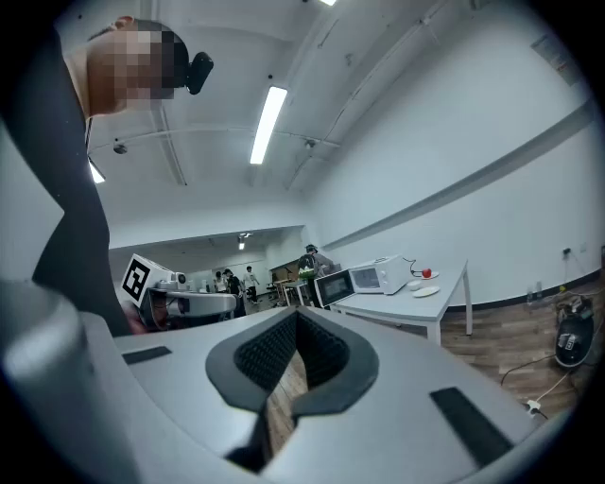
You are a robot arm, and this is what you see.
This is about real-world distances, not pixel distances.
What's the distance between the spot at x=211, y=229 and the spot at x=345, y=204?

About 2.67 metres, straight-line.

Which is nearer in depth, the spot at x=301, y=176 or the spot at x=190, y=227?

I'd say the spot at x=190, y=227.

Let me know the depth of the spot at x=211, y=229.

Approximately 2.61 metres.

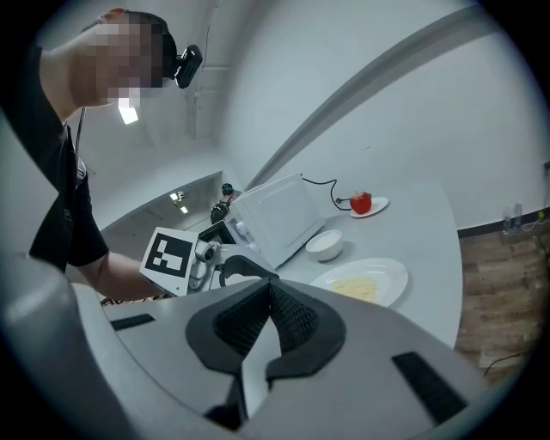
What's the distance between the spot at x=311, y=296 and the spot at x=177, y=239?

About 0.18 metres, straight-line.

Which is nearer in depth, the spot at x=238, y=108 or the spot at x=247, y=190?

I'd say the spot at x=238, y=108.

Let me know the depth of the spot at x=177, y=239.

Approximately 0.15 metres.

